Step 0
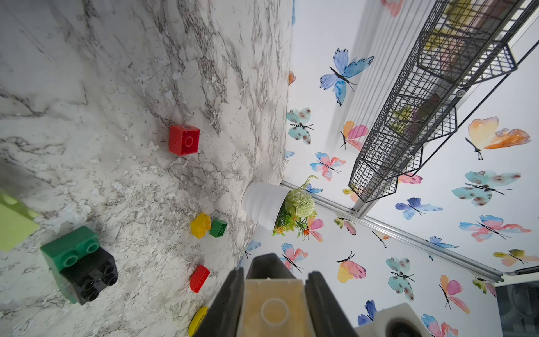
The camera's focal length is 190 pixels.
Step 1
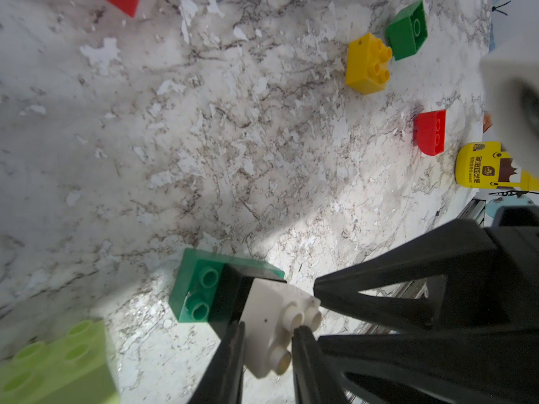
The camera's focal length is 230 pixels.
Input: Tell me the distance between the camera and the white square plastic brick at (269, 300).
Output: Approximately 3.7 in.
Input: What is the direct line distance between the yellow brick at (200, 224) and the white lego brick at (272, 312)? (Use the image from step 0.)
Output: Approximately 12.7 in.
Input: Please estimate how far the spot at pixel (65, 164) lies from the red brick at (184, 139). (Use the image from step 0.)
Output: Approximately 4.3 in.
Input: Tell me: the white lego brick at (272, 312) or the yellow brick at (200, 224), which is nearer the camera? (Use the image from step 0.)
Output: The white lego brick.
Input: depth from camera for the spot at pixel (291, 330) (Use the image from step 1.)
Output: Approximately 3.4 in.
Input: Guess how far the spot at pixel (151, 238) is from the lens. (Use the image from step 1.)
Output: Approximately 4.6 in.
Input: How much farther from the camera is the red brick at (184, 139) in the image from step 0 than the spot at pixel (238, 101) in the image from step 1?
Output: 4.1 in.
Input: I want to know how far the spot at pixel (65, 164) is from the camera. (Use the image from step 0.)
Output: Approximately 6.3 in.
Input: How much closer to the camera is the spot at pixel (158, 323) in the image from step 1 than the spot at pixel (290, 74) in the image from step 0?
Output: 16.5 in.
